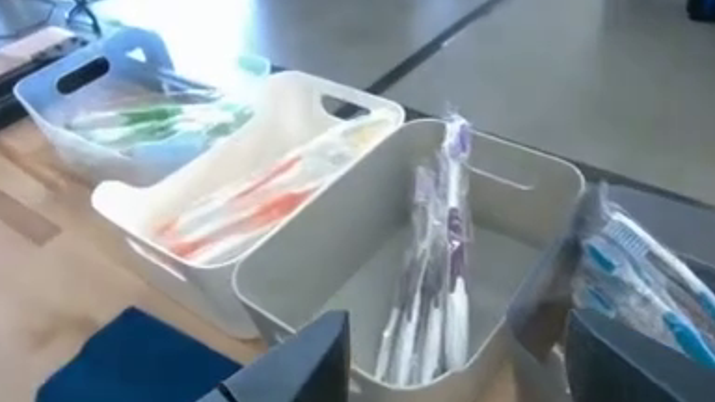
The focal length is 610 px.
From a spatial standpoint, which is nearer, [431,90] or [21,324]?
[21,324]

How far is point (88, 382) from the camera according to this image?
1.290 feet

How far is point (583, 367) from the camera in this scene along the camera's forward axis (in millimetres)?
94

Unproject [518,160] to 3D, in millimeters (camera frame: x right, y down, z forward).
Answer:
(107, -26, 394)

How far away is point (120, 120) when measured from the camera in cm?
54.9

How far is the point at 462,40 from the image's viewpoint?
2.499m

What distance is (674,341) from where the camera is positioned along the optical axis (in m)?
0.311

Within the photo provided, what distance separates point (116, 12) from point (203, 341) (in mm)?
3060

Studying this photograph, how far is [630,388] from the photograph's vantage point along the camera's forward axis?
77 mm

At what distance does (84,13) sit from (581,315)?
321.0cm

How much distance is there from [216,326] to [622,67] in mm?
2176

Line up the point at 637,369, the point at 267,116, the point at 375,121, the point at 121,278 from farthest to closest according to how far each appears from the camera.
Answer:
the point at 267,116 > the point at 121,278 > the point at 375,121 > the point at 637,369

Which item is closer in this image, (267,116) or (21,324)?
(21,324)

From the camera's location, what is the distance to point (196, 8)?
3036 millimetres

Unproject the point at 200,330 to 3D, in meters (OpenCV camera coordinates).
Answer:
(-0.105, 0.088, 0.417)

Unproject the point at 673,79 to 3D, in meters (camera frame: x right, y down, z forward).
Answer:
(1.142, -0.442, 2.114)

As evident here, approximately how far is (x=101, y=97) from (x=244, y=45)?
215.4 cm

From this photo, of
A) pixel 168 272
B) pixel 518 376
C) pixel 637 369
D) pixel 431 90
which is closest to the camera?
pixel 637 369

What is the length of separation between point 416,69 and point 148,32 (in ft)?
5.909

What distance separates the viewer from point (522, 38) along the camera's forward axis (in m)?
2.457

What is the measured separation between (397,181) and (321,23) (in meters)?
2.452

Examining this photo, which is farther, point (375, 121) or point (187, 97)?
point (187, 97)

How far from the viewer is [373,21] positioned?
106.34 inches
